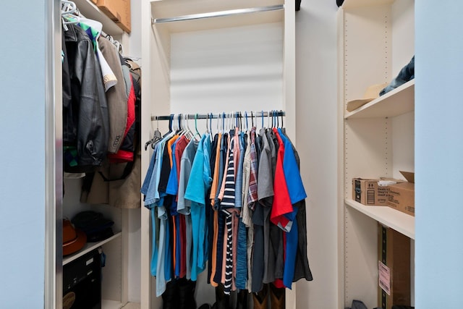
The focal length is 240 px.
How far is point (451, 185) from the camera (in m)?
0.496
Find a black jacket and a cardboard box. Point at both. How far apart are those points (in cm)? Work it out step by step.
Black jacket: at (83, 103), depth ≈ 106.8 cm
Cardboard box: at (403, 195), depth ≈ 107.5 cm
Gap in the image plane ≈ 148.5 cm
Depth gap = 107.5 - 106.8 = 0.7 cm
Total distance = √(gap in the image plane² + depth gap²) = √(148.5² + 0.7²) = 148.5 cm
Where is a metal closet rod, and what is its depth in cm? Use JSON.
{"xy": [218, 14], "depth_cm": 131.5}
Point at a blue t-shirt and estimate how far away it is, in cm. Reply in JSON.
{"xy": [199, 203], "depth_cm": 117.2}
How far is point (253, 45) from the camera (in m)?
1.522
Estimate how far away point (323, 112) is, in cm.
148.8
